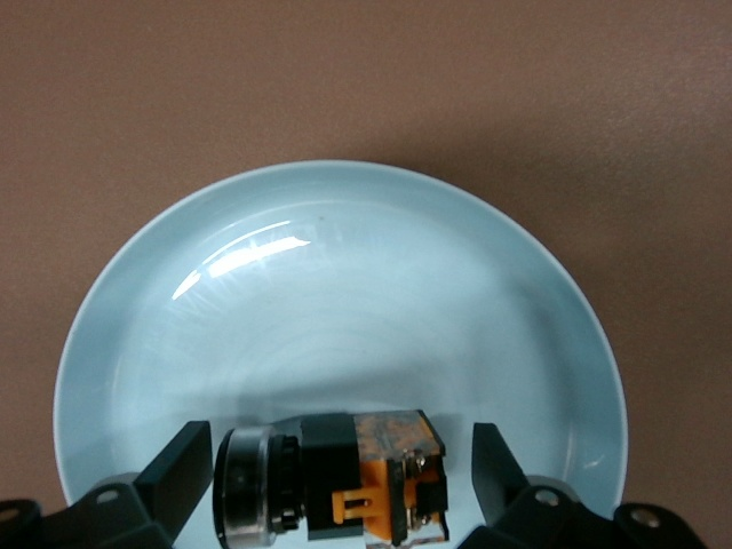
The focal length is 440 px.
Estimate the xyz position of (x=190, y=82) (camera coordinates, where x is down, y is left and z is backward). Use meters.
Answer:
(-0.066, 0.060, -0.147)

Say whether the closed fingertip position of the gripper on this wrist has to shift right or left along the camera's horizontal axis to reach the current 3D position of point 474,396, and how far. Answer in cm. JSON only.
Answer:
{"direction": "right", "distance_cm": 4.6}

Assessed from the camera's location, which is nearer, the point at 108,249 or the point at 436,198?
the point at 436,198

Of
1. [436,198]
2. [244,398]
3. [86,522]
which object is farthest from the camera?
[244,398]

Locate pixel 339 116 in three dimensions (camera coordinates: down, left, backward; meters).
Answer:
(-0.054, 0.010, -0.146)

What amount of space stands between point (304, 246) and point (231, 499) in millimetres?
78

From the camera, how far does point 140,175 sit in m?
0.152

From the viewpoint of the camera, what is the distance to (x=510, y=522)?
9.1cm

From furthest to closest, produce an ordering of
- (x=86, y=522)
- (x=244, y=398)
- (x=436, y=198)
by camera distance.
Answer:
(x=244, y=398) → (x=436, y=198) → (x=86, y=522)

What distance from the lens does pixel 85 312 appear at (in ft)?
0.458

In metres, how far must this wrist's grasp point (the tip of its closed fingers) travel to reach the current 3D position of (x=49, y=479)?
0.115

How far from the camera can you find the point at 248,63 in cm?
14.5

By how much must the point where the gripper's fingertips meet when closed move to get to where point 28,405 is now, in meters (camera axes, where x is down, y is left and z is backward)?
(-0.014, 0.119, -0.003)

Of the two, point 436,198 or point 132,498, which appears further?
point 436,198

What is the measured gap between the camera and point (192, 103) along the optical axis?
0.485 ft

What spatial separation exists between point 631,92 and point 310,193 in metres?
0.108

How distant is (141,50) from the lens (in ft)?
0.479

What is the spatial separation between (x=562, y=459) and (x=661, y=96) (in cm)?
12.3

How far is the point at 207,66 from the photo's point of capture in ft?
0.478

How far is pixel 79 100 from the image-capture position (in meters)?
0.149

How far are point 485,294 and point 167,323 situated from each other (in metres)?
0.108

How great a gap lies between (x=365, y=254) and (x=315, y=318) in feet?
0.091

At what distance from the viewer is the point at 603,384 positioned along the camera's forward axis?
0.138m

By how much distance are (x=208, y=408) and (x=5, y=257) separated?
92 millimetres

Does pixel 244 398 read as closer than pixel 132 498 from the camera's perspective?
No

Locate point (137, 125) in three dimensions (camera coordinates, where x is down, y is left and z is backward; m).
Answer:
(-0.053, 0.079, -0.150)
